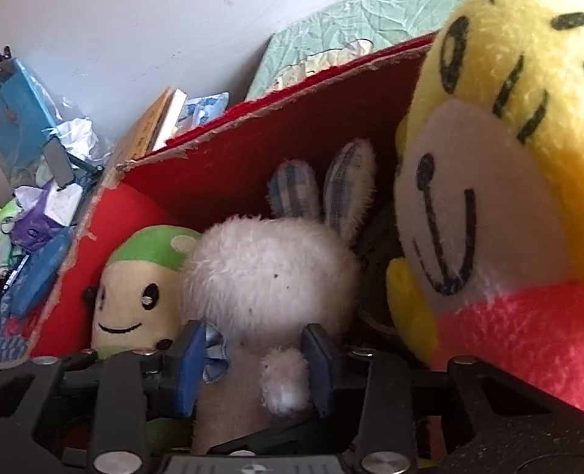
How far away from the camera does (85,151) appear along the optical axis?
28.98 inches

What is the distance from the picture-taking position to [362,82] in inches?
7.02

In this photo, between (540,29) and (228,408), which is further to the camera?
(228,408)

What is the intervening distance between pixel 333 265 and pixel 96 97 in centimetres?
75.5

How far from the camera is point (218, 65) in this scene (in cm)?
67.6

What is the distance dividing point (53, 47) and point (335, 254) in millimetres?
745

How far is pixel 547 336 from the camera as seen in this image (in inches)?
3.41

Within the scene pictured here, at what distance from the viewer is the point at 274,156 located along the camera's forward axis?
23.0cm

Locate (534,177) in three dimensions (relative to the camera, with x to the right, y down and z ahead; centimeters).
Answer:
(4.9, -1.2, 8.2)

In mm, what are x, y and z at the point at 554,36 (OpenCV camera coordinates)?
(56, -41, 77)

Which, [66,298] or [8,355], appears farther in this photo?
[8,355]

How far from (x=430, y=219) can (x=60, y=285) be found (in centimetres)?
20.9

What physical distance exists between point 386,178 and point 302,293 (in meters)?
0.083

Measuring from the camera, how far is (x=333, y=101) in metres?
0.191

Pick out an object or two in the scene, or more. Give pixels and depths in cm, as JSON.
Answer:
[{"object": "rabbit", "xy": [271, 275], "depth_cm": 16.2}]

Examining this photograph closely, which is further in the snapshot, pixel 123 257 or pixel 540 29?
pixel 123 257

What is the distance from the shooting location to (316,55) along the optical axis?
1.604 ft

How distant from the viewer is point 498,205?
0.308 feet
